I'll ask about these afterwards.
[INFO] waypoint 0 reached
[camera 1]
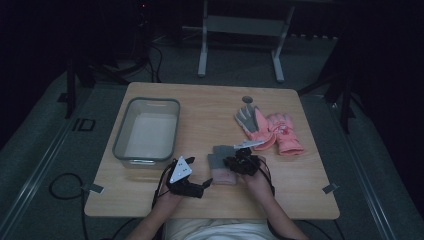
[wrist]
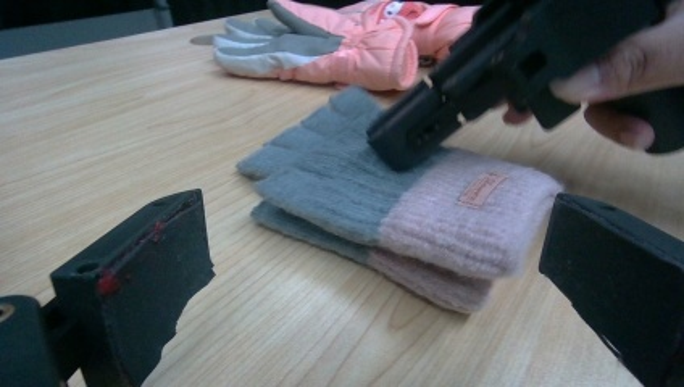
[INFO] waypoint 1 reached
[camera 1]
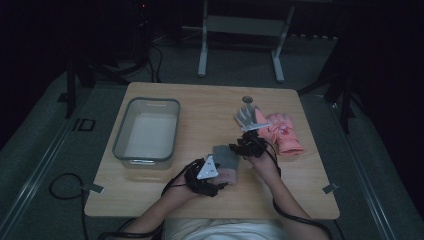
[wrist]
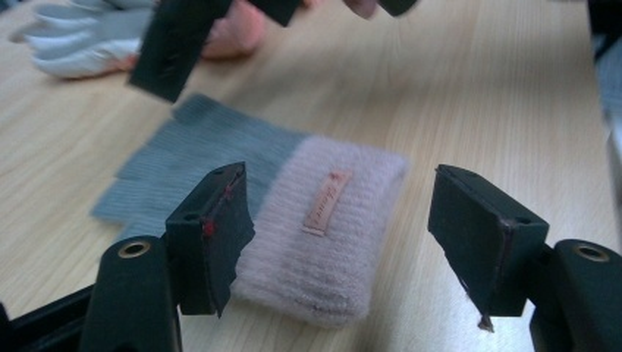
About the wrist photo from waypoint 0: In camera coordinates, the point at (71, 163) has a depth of 22 centimetres.
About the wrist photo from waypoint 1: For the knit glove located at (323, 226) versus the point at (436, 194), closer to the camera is the point at (436, 194).
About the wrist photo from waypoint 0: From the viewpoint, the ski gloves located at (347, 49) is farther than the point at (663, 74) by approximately 16 centimetres.
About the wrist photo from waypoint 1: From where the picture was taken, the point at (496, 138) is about 18 centimetres away.
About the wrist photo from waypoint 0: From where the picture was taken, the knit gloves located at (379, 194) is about 16 centimetres away.
